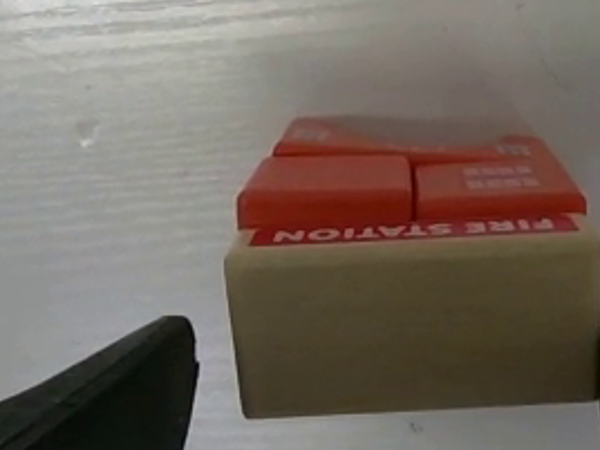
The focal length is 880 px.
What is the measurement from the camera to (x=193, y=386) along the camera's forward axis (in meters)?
0.155

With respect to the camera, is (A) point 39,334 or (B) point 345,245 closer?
(B) point 345,245

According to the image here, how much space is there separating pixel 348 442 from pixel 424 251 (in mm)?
109

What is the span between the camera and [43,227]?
0.221 metres

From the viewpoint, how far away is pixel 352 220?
14.7cm

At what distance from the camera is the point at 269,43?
0.202 metres

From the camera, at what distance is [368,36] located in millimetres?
199

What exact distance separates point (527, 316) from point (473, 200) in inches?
0.89

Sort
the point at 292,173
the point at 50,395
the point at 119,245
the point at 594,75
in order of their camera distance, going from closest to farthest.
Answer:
the point at 50,395 < the point at 292,173 < the point at 594,75 < the point at 119,245

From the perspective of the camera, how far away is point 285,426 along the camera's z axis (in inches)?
9.03

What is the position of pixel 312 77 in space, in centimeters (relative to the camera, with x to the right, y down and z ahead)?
(0.3, -3.4, 20.3)

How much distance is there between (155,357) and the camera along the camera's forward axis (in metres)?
0.134

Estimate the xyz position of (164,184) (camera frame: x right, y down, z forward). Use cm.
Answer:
(-3.1, -1.0, 21.5)

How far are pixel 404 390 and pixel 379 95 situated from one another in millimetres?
84

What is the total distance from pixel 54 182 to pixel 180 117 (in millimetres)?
34

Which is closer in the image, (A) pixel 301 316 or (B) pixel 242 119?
(A) pixel 301 316

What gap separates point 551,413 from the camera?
0.721ft

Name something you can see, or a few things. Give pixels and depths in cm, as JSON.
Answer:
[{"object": "pale tan block", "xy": [410, 319], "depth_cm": 13.6}]
